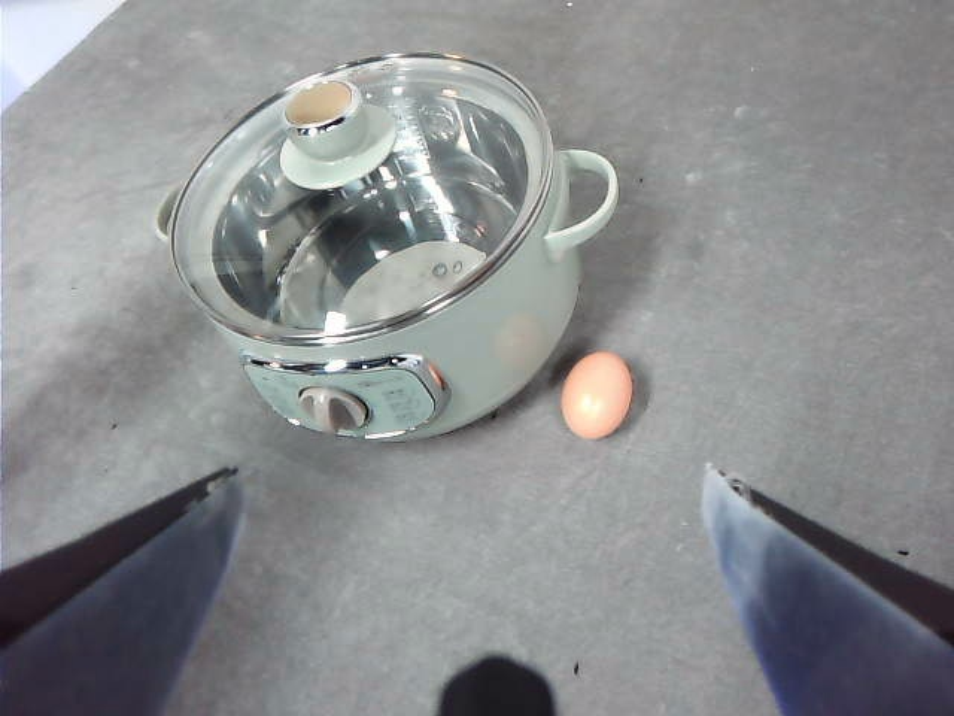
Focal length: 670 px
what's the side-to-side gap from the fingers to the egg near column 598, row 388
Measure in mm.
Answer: right 68
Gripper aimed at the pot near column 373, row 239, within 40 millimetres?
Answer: no
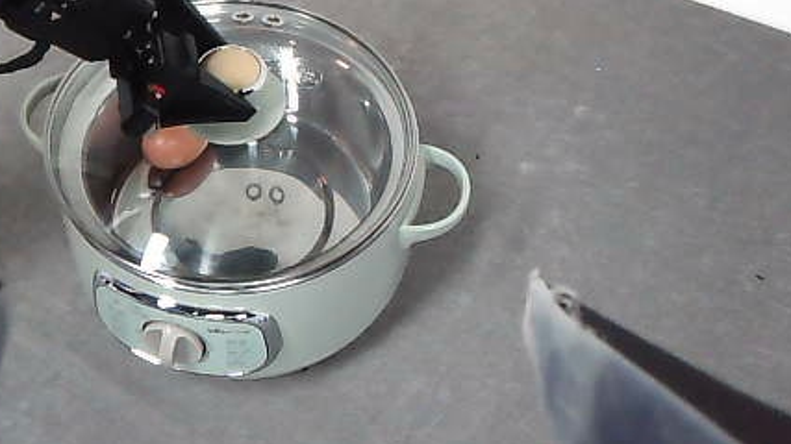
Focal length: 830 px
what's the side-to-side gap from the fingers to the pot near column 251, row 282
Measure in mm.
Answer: left 18
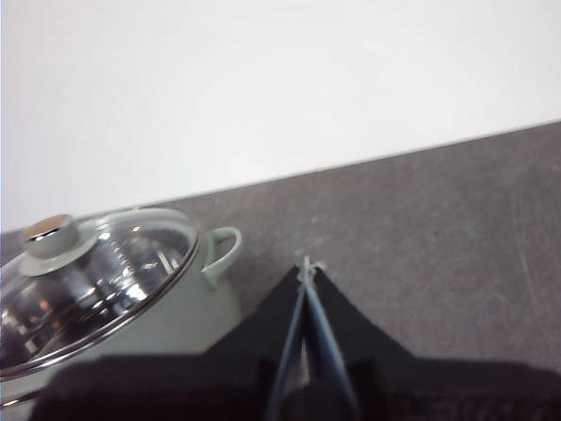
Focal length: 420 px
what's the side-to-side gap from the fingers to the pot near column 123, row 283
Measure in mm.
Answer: left 211
